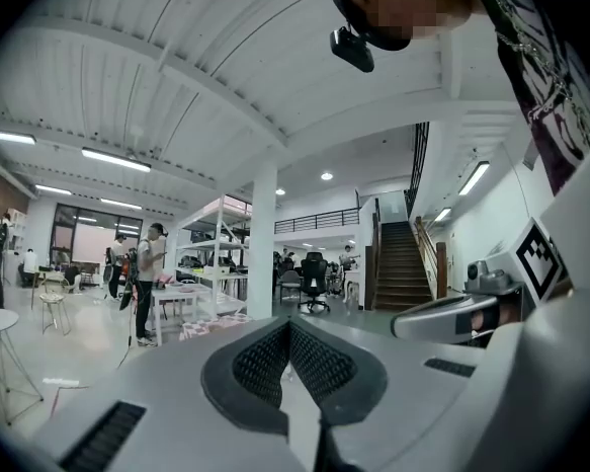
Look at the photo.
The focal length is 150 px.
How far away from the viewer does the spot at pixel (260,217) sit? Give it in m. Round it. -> 1.97 m.
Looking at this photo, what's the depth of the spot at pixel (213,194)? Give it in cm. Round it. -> 329 cm.
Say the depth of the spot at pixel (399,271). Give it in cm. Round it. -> 335 cm.
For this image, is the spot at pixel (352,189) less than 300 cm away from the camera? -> No.
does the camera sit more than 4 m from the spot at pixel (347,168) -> Yes.
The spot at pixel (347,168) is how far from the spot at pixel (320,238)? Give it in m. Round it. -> 3.65 m.
